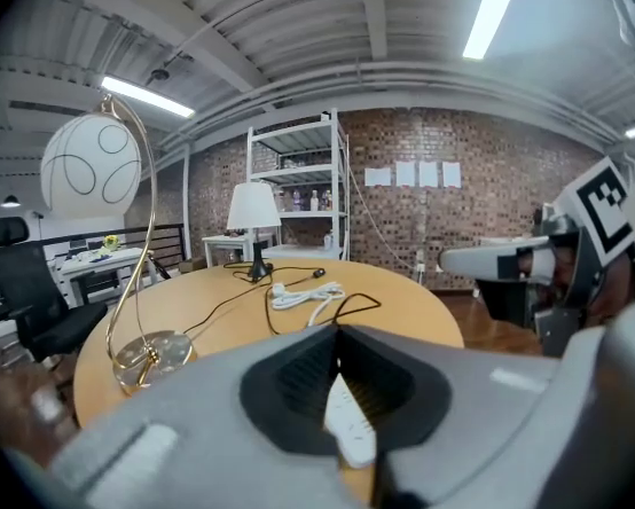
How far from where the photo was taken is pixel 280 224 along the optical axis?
2.159 feet

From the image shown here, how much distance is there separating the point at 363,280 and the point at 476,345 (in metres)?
1.291

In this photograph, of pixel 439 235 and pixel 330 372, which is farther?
pixel 439 235

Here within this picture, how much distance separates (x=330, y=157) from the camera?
182.1 centimetres

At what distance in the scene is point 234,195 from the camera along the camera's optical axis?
587 mm

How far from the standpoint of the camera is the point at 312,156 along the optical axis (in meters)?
1.887

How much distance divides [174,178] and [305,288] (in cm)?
394.2

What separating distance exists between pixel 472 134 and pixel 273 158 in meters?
2.501

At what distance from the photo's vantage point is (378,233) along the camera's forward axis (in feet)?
6.082

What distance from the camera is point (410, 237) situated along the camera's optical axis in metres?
1.757

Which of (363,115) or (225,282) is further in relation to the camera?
(363,115)

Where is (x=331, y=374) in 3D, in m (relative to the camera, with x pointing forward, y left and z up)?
(0.104, -0.009, -0.081)

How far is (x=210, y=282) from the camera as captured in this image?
587mm

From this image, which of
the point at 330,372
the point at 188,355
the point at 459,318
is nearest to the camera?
the point at 330,372

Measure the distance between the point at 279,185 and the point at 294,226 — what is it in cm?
55.8

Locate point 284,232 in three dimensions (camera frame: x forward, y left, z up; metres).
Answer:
(2.184, 0.421, 0.285)

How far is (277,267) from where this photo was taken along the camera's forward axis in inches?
30.56

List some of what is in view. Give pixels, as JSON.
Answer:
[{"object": "strip", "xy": [347, 414]}]
